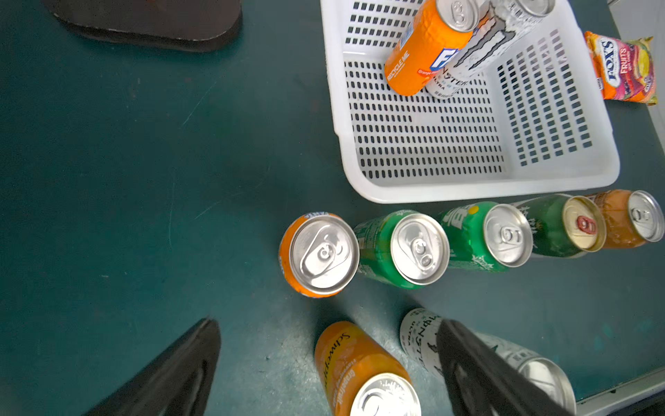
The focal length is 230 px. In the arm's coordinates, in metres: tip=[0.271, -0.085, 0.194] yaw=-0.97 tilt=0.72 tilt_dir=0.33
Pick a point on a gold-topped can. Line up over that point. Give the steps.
Gold-topped can: at (576, 224)
Going straight down, the gripper lands at: (304, 299)
Error right in the image ≈ 0.274 m
Error up in the image ≈ 0.056 m
Image right, in the arm's axes = (cos(yaw), sin(yaw)) = (cos(-0.97), sin(-0.97)) = (0.565, -0.825)
Image up, in the arm's axes = (-sin(yaw), cos(yaw)) = (0.825, 0.565)
Move = error right × image right + error up × image up = 0.274 × (0.565, -0.825) + 0.056 × (0.825, 0.565) = (0.201, -0.194) m
New position = tip + move = (0.271, -0.085) + (0.201, -0.194) = (0.472, -0.279) m
Distance to move = √(0.201² + (-0.194)²) = 0.279 m
Already lined up (within 0.02 m)? 0.279 ≥ 0.02, so no
